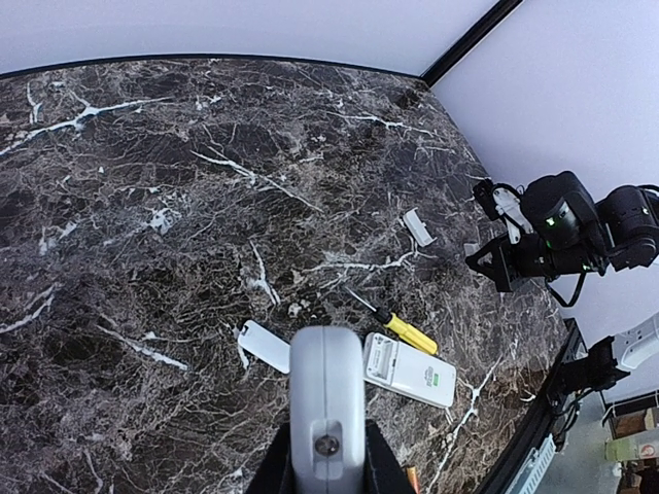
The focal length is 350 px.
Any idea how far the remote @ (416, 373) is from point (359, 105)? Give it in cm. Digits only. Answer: 44.0
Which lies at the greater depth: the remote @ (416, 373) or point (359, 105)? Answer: point (359, 105)
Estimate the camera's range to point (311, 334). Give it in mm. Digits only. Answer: 79
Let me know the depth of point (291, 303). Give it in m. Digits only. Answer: 0.353
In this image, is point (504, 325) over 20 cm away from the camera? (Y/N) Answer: Y
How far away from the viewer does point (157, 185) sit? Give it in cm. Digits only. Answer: 32.9
